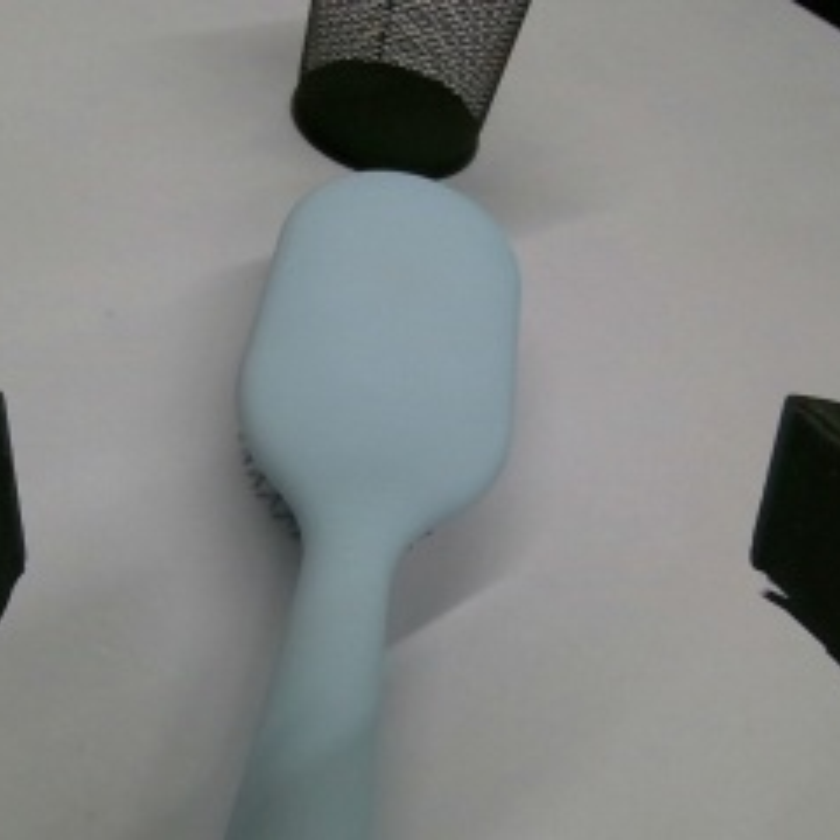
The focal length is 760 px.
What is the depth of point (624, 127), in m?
0.38
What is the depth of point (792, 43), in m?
0.48
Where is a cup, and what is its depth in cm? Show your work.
Location: (404, 78)
Endpoints: (295, 89), (495, 89)
Size in the image = 495 − 295 = 200 px
True size ≈ 8.0 cm
Distance from the camera = focal length × true size / size in the image = 760 × 8.0 / 200 = 30.4 cm
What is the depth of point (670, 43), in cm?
44.8
